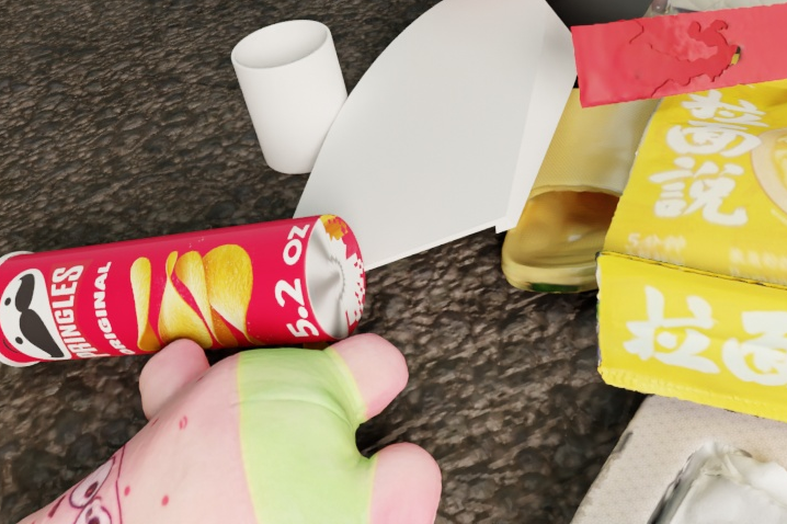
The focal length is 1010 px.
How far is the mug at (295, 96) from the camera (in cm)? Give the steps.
Edge pixels: (261, 28), (310, 171)
Real size ≈ 11.6 cm
Size in pixels = √((310 − 261)² + (171 − 28)²) = 151 px
Depth = focal length × real size ÷ size in pixels = 1010 × 11.6 ÷ 151 = 77.6 cm
